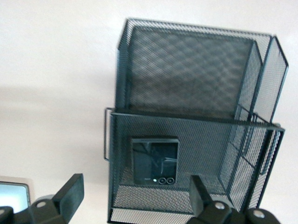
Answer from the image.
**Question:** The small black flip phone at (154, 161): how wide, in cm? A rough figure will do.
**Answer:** Around 7 cm across.

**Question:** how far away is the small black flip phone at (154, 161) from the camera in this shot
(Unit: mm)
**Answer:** Roughly 281 mm.

